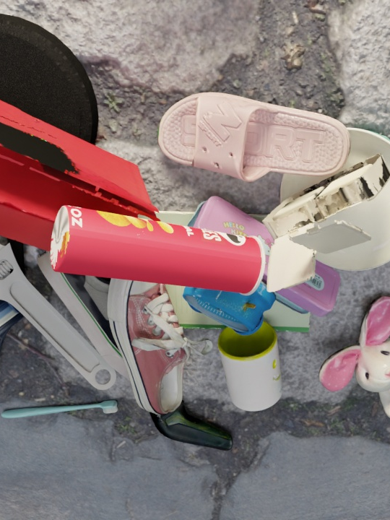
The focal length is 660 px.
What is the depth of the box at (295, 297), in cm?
87.4
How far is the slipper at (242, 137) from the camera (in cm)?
79.5
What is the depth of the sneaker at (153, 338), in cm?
88.6
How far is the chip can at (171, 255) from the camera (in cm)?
71.2
